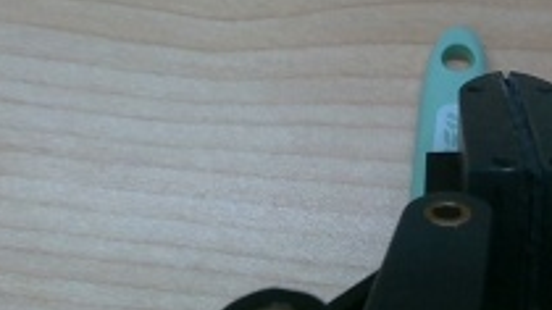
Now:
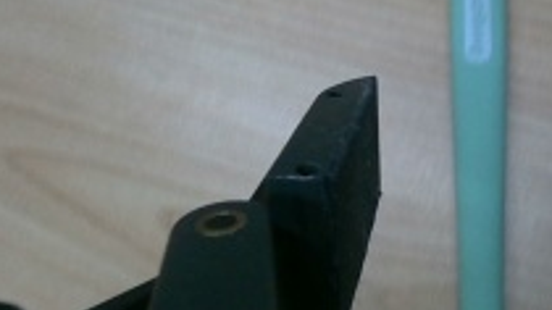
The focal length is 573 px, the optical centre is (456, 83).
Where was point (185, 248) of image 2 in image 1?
on the gripper
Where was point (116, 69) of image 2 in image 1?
out of view
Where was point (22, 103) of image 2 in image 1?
out of view
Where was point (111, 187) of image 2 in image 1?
out of view
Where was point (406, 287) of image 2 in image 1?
out of view
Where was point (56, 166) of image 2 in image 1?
out of view
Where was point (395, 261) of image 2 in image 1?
out of view
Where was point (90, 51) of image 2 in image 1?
out of view
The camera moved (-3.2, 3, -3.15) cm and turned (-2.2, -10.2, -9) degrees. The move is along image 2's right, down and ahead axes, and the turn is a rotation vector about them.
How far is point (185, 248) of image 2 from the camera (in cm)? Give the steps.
Same point in image 1: it moves with the camera, so can't triangulate
Estimated depth ~ 6.3 cm
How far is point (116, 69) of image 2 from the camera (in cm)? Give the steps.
Same point in image 1: out of view, so can't triangulate
Estimated depth ~ 16.1 cm
